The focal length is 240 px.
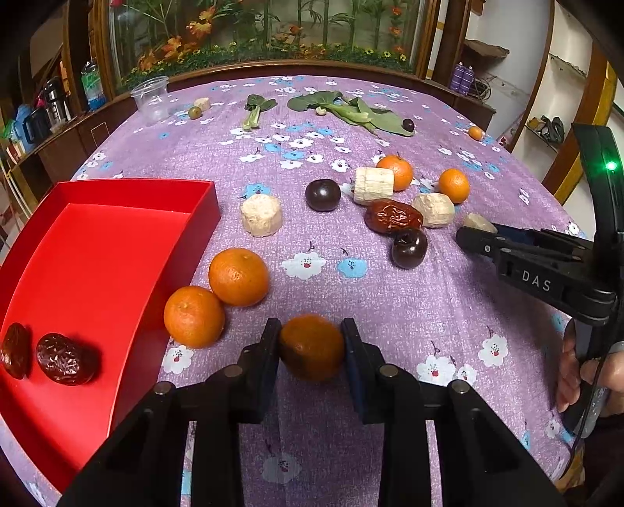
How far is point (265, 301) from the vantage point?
14.0 centimetres

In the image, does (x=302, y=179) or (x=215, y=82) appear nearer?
(x=302, y=179)

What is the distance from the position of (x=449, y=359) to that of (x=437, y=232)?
109mm

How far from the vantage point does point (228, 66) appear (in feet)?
2.75

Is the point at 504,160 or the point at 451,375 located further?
the point at 504,160

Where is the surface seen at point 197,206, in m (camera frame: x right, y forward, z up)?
(-0.074, 0.140, 0.036)

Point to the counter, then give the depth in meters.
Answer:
(448,331), 0.132 meters

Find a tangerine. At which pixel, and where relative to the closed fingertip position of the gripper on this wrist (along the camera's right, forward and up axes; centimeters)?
(311, 348), offset (0.0, -3.6, -0.1)

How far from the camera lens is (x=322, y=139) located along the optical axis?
0.26 m

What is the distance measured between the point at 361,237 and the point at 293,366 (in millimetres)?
110

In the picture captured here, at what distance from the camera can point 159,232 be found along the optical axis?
0.534 feet

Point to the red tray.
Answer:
(97,273)

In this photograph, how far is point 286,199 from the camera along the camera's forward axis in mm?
195

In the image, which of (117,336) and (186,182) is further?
(186,182)

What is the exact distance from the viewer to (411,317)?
13.8cm

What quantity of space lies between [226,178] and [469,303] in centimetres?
23.2

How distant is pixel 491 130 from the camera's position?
1.12 m

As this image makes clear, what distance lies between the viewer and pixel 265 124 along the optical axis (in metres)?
0.29

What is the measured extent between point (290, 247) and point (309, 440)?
0.398 ft

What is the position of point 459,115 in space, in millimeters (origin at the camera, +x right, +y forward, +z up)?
(396, 460, 393)
